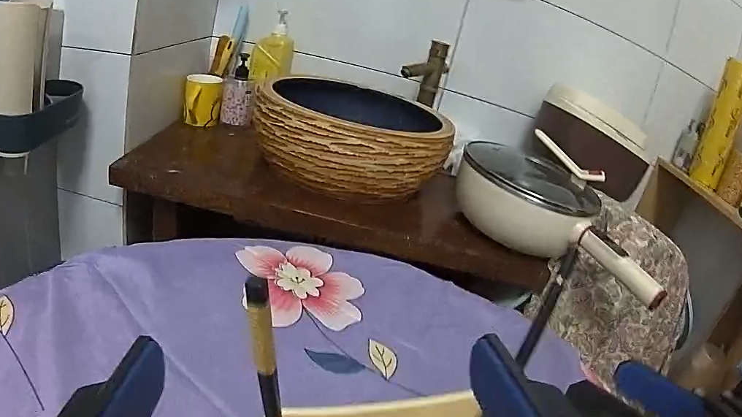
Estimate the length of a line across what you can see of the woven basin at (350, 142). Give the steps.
Actual size: about 33.5 cm
Opposite edges: (254, 116), (441, 166)
Size in pixels = sqrt((441 - 254)^2 + (166 - 116)^2) = 194 px
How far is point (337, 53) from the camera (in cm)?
102.8
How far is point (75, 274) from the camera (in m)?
0.432
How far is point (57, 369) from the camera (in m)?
0.330
